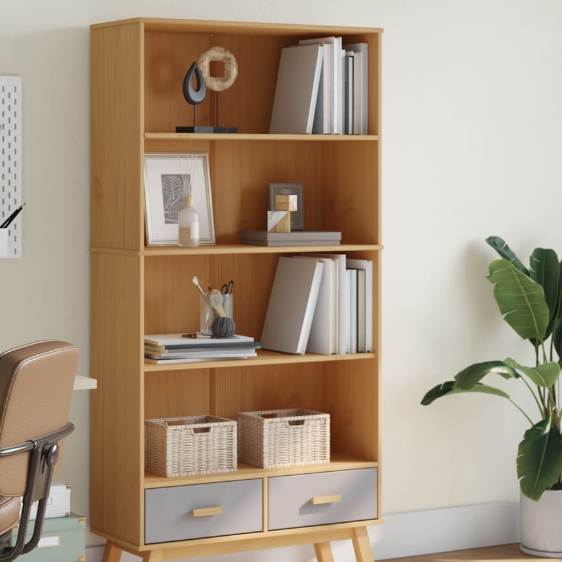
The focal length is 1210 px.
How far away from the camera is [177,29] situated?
4.10 metres

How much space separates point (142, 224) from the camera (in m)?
3.87

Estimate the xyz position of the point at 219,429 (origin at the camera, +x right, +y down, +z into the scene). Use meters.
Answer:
(-0.21, 0.50, 4.10)

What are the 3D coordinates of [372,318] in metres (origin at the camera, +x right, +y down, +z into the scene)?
(0.32, 0.13, 4.30)

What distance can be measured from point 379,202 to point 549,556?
1.59m

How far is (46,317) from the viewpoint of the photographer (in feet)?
13.5

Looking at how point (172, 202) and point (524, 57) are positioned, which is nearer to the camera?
point (172, 202)

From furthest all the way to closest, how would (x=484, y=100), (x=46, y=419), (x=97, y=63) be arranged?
(x=484, y=100) → (x=97, y=63) → (x=46, y=419)

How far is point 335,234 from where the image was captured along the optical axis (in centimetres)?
424

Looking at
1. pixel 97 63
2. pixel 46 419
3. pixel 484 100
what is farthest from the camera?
pixel 484 100

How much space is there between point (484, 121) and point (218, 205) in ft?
4.01

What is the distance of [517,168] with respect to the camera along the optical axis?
16.3 ft

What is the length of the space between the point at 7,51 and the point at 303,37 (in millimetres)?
1064

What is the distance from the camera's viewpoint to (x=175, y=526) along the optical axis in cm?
398

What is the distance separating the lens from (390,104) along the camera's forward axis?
4669 mm

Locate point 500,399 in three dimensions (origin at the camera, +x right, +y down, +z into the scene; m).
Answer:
(0.90, 0.48, 4.99)

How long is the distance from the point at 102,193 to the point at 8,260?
1.26ft

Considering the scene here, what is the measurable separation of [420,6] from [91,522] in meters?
2.30

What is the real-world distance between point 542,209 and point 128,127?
6.38ft

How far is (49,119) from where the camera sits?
4084 mm

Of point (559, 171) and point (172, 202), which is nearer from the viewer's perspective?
point (172, 202)

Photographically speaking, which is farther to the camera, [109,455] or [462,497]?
[462,497]

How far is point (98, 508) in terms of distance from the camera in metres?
4.19
